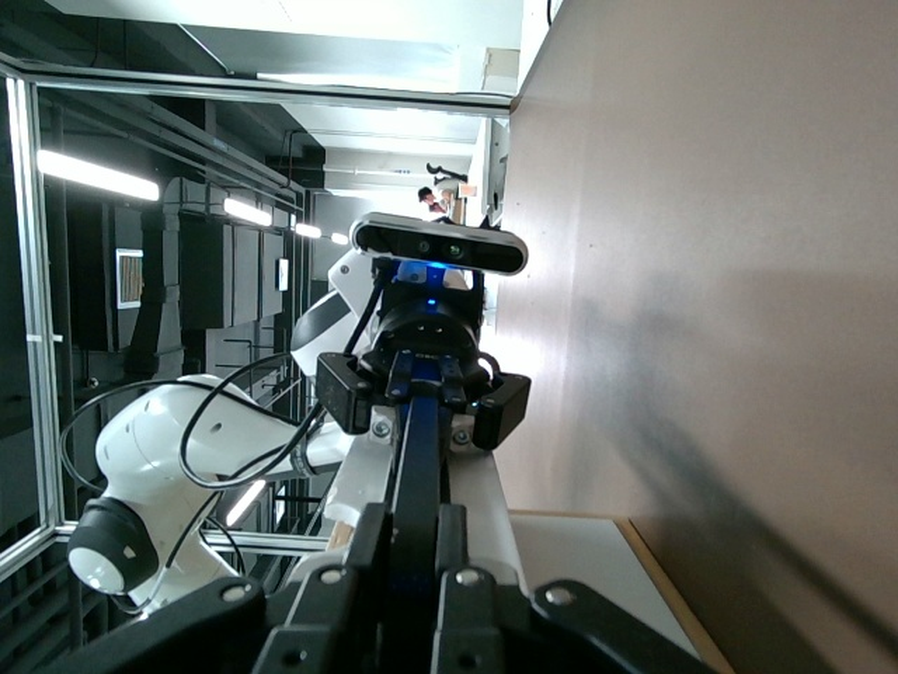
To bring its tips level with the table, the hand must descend 6.0 inches.
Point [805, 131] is 0.0 inches above the table.
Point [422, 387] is 6.1 inches above the table.
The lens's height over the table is 5.9 inches.
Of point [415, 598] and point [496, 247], point [415, 598] is higher.
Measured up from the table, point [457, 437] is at 5.4 inches.
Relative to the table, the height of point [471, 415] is 5.2 inches.
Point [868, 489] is 0.0 inches above the table.
